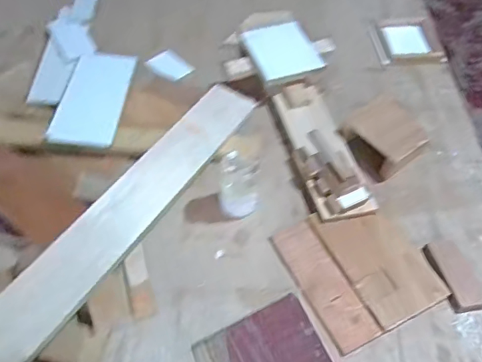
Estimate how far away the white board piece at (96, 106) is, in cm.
92.3
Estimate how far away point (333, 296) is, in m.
0.740
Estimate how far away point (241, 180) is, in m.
0.751
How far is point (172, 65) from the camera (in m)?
1.020
